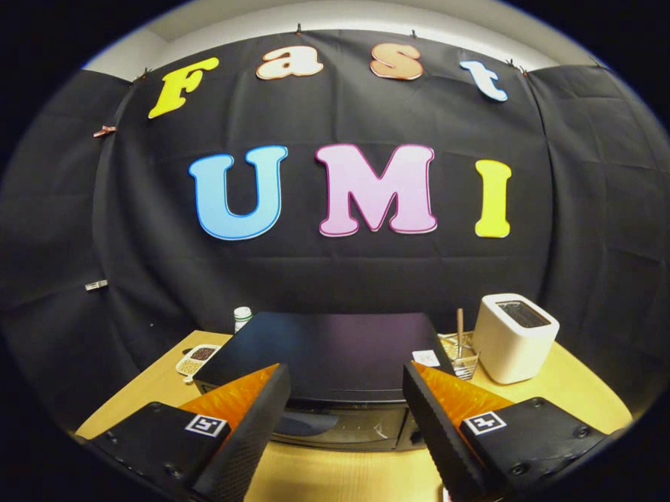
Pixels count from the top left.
real distance the white pop-up toaster @ [514, 337] to the black toaster oven @ [325, 352]: 34.0 centimetres.
extra depth of the spot at [433, 214] over the spot at [250, 401]: 61.3 centimetres.
the black toaster oven @ [325, 352] depth (from camera): 29.0 centimetres.
